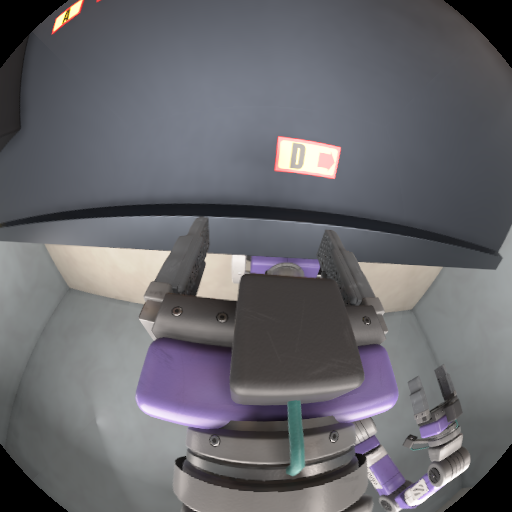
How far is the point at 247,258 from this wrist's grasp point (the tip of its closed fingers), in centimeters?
90.6

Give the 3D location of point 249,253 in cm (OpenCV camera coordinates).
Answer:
(-1.1, -0.4, 31.3)

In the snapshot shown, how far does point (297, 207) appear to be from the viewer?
314 millimetres

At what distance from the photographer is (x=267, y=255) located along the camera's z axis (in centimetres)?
31.5

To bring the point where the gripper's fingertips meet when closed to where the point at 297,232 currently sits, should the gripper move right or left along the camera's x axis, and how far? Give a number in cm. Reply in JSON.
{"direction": "right", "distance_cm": 5.5}

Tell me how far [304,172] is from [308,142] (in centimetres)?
4.9

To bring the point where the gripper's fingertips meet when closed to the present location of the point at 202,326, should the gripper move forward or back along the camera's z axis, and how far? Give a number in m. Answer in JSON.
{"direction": "back", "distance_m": 0.094}

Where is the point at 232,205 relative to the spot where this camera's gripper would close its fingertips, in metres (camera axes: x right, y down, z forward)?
(-0.047, -0.067, 0.150)

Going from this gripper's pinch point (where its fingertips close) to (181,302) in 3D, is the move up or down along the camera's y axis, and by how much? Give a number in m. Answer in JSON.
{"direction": "down", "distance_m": 0.034}

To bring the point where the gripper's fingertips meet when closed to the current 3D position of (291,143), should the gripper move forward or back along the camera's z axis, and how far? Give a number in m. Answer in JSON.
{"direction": "forward", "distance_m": 0.087}

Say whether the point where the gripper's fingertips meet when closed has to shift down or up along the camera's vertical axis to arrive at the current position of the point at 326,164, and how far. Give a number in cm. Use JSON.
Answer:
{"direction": "up", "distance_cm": 12.7}

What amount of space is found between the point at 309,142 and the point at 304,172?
0.049 meters

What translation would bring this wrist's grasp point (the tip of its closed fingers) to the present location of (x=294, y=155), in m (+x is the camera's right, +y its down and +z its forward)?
(0.049, -0.135, 0.099)

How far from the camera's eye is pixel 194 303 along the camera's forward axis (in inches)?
2.79

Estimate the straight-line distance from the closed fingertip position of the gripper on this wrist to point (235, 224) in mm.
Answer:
132

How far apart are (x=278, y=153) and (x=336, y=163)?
0.308ft

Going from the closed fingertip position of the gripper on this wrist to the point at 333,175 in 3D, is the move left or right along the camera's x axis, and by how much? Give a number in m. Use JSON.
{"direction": "right", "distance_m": 0.116}

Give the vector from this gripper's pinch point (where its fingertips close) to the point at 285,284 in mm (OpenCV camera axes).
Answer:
(0, 24, -103)

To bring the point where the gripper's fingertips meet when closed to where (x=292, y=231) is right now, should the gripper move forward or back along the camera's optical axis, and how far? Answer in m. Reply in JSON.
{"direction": "forward", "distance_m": 0.129}

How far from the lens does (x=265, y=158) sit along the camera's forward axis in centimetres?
26.4
